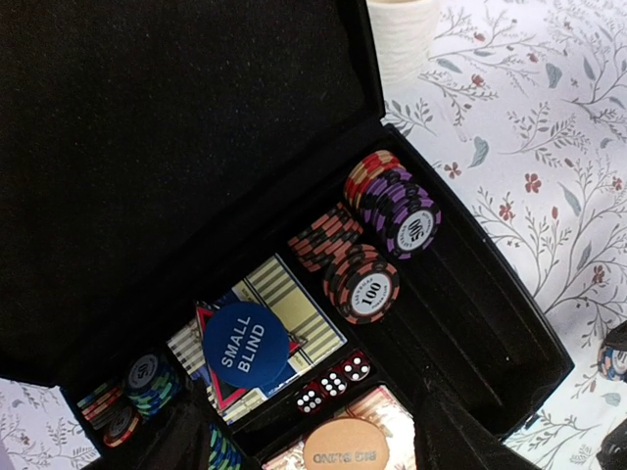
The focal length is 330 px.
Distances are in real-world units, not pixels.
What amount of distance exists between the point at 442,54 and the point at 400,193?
15.2 centimetres

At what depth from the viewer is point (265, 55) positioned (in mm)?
132

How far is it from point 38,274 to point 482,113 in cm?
31.0

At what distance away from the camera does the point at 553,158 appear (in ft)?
0.71

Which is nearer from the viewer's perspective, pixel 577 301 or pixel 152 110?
pixel 152 110

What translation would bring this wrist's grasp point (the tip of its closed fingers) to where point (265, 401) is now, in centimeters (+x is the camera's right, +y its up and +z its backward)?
(-2.7, -5.0, -8.5)

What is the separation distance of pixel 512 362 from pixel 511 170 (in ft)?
0.46

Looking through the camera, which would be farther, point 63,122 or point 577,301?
point 577,301

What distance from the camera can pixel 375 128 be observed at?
18.9 cm

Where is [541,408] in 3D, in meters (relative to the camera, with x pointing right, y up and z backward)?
(0.173, -0.134, -0.184)

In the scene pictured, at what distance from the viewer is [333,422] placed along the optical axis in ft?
0.52

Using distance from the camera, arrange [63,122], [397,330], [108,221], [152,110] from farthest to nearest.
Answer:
[397,330] > [108,221] > [152,110] > [63,122]

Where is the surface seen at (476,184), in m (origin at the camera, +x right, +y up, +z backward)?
(0.118, 0.032, -0.217)

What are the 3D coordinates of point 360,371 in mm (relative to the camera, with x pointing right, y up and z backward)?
(29, -82, -181)

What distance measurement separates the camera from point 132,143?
12.5cm

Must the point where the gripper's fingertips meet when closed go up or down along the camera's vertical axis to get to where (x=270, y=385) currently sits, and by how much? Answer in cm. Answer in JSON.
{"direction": "down", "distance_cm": 3.8}

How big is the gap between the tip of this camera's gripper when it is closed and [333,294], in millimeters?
87

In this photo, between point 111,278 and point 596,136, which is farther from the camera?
point 596,136

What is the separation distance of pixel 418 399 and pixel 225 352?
0.11 m

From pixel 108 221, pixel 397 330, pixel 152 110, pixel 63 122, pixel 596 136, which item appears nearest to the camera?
pixel 63 122

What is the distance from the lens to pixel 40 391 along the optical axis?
0.685 feet

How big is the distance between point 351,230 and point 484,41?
224 millimetres

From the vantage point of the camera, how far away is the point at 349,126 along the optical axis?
187 mm

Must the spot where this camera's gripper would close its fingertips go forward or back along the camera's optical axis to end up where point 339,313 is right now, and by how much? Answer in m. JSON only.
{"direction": "forward", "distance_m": 0.094}

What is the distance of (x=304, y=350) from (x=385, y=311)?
5.3 centimetres

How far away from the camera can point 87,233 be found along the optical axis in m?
0.14

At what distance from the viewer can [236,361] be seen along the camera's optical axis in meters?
0.17
